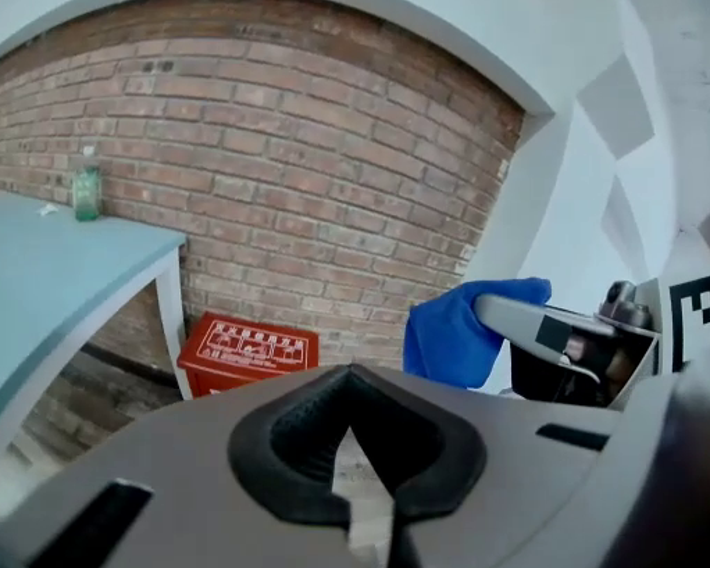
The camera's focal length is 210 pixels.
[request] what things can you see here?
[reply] brick wall, table, greenish bottle, red box, blue cloth, pale arm, gripper parts
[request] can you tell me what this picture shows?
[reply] a wide-angle view from a gripper camera of a room with a brick wall, a light blue table holding a greenish bottle, a red box with white printing, and a blue cloth held by a pale gripper-like arm on the right.
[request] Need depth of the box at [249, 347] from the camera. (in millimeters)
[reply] The estimated depth of the box at [249, 347] from the camera is 536 mm.
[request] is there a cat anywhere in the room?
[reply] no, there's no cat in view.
